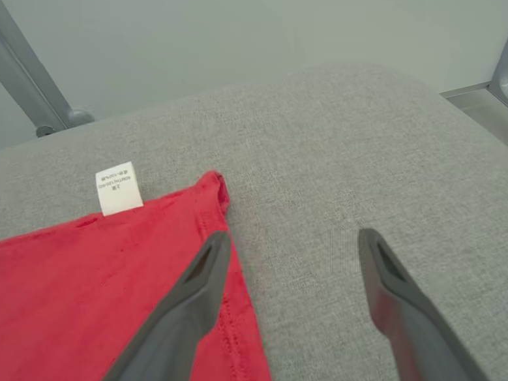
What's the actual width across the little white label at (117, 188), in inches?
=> 1.1in.
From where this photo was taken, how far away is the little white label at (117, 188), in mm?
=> 215mm.
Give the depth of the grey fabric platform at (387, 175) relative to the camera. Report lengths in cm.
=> 23.4cm.
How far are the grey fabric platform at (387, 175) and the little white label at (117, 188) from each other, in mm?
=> 189mm.
